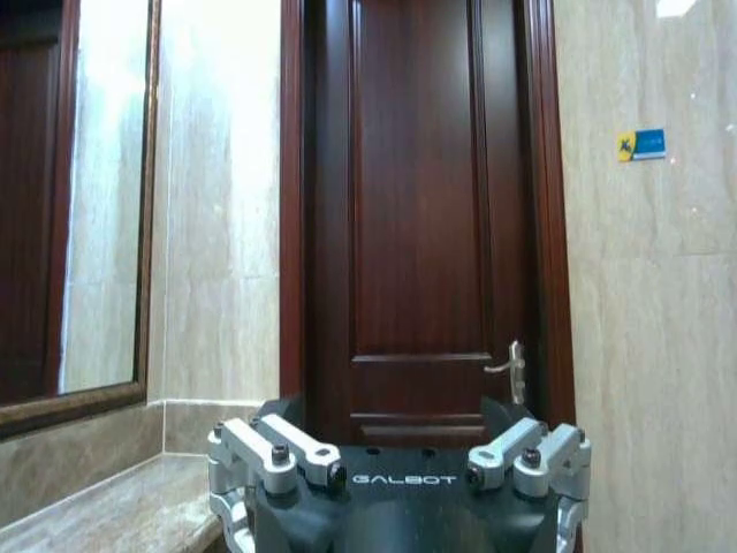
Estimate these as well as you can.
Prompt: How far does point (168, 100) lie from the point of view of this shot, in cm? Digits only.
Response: 122.2

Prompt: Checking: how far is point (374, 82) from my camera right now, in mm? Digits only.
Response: 1240

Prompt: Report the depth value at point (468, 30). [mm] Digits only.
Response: 1216

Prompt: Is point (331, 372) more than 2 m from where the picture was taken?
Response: no

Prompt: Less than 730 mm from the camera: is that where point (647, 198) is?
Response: no

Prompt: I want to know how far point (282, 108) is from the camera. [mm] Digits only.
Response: 1143

